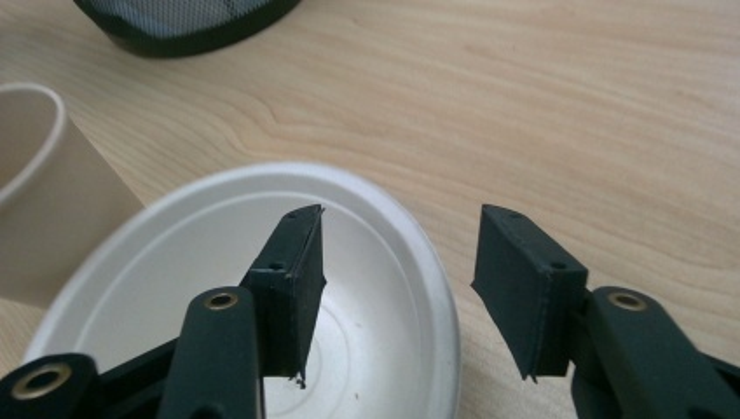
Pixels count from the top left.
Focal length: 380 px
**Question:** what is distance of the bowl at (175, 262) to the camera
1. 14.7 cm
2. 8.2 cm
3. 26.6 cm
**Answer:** 1

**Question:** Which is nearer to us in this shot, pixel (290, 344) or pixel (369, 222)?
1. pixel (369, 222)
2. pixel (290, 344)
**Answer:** 2

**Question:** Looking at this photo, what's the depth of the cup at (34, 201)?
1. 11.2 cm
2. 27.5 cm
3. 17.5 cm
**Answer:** 1

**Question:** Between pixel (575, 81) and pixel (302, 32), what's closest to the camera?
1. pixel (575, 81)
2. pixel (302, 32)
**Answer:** 1

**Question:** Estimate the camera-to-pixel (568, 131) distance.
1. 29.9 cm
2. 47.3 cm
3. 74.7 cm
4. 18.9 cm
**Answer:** 4

